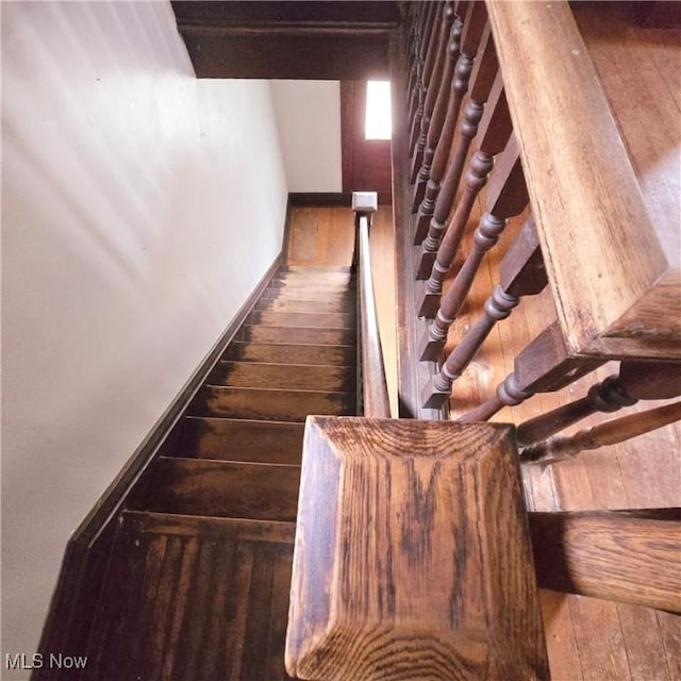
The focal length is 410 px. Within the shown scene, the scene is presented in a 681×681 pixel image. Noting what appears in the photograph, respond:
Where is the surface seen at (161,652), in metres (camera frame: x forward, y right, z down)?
(1.13, -0.50, 0.86)

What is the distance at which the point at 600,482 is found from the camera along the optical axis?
1.00 m

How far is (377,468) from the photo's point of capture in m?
0.35

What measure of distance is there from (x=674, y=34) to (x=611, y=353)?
4.77 feet

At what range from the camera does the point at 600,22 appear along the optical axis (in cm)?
117

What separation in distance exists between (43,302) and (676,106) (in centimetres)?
163

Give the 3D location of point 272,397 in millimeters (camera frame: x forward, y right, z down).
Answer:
(1943, -321, 270)

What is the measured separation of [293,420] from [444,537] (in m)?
1.60

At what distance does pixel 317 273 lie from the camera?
440 centimetres

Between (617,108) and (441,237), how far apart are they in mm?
531

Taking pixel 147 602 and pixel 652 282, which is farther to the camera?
pixel 147 602

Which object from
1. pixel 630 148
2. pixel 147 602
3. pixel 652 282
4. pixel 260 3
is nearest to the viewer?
pixel 652 282

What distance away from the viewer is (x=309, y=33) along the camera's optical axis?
208cm

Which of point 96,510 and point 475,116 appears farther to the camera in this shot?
point 96,510

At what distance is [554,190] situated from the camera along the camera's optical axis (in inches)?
14.4

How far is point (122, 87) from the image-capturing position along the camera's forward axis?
122 centimetres

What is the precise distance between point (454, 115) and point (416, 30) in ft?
3.27

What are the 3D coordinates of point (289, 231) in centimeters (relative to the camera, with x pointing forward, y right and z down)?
(503, -62, -134)

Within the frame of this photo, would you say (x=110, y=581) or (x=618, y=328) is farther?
(x=110, y=581)

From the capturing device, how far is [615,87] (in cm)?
109

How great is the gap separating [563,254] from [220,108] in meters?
2.56

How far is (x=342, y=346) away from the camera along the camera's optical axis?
97.7 inches

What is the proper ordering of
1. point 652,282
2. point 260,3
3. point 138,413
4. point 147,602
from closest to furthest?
point 652,282 < point 147,602 < point 138,413 < point 260,3
